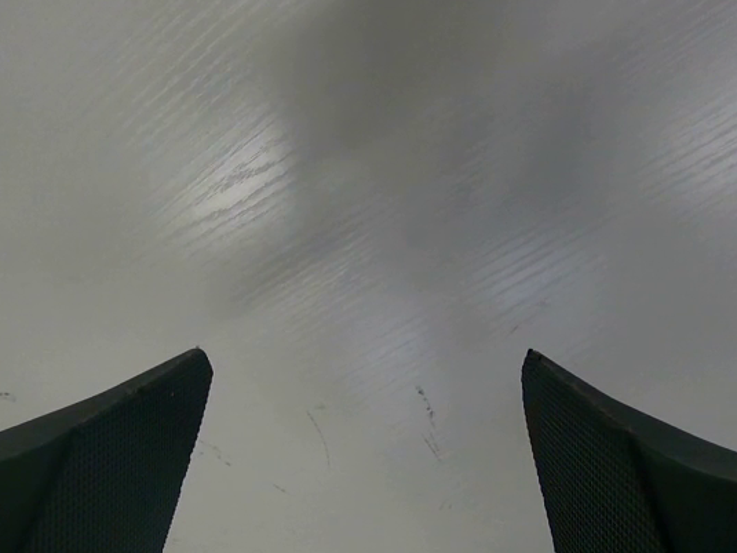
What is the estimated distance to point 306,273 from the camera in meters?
0.225

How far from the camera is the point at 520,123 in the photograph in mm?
196

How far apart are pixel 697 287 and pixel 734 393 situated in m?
0.062

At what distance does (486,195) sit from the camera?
0.208 meters

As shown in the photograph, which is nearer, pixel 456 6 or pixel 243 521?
pixel 456 6

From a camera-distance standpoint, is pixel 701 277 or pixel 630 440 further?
pixel 701 277

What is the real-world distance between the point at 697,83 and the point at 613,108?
0.029m

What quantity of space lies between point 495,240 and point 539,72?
63 millimetres

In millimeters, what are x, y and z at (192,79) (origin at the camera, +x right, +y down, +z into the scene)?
(-62, -70, 196)

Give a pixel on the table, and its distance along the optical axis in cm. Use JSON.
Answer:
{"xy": [357, 170], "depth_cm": 20.6}

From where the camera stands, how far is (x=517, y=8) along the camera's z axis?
7.15 inches

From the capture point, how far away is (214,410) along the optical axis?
257 mm

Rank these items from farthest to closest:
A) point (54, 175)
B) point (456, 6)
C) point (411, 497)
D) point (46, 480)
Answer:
point (411, 497)
point (54, 175)
point (456, 6)
point (46, 480)

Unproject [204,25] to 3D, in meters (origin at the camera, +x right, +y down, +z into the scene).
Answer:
(-0.056, -0.085, 0.188)

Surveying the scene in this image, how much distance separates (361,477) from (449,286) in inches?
4.51

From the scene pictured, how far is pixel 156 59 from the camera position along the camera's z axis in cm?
19.4

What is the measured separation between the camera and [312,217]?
0.215 m

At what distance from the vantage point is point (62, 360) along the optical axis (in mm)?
249
